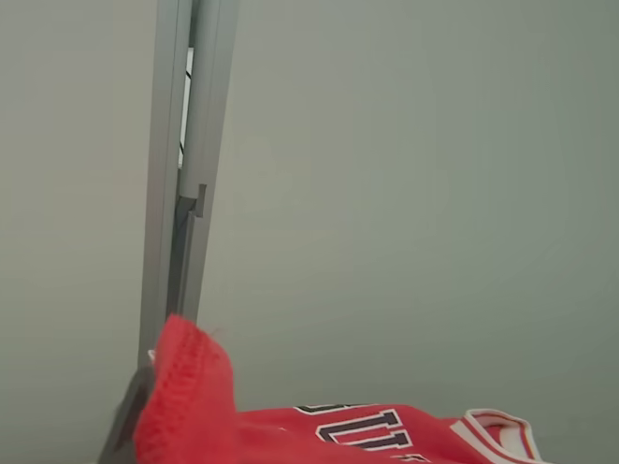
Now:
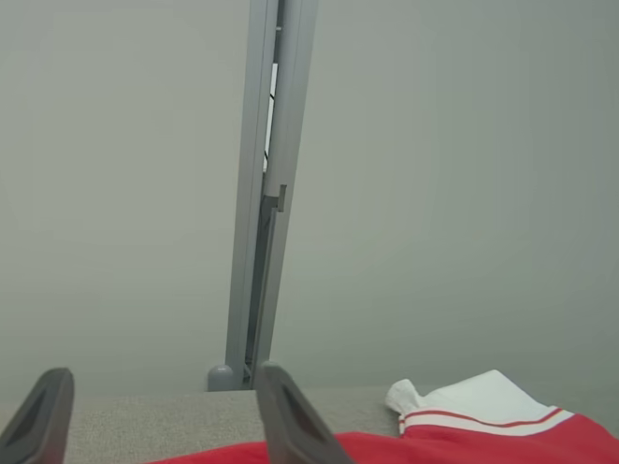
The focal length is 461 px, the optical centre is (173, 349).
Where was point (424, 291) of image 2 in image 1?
[353, 311]
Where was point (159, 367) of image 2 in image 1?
[52, 401]
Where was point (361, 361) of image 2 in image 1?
[285, 387]
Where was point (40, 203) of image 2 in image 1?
out of view
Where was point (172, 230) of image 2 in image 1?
[65, 234]
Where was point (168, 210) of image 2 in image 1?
[60, 209]
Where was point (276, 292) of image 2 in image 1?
[193, 311]
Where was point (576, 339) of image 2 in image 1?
[494, 359]
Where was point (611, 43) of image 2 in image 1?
[550, 51]
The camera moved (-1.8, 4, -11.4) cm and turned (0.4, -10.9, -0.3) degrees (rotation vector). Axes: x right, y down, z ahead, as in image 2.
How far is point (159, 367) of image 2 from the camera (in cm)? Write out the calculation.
In image 1: (52, 401)
Lens distortion: small
Without the rotation = (52, 401) rotated by (-0.4, 10.9, 0.3) degrees = (142, 402)
Shift in y = 402 - 367 = 35 px
Pixels from centre = 402 - 349 = 53 px
Depth = (focal length * move down - pixels from centre * move ahead) / shift = (461 * 4 - 53 * (-11.4)) / 35 = (1844 - (-604.2)) / 35 = 2448.2 / 35 = 69.9 cm
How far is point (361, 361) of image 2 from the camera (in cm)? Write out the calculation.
In image 1: (285, 387)
Lens distortion: small
Without the rotation = (285, 387) rotated by (-0.4, 10.9, 0.3) degrees = (384, 394)
Shift in y = 394 - 361 = 33 px
Pixels from centre = 394 - 349 = 45 px
Depth = (focal length * move down - pixels from centre * move ahead) / shift = (461 * 4 - 45 * (-11.4)) / 33 = (1844 - (-513)) / 33 = 2357 / 33 = 71.4 cm
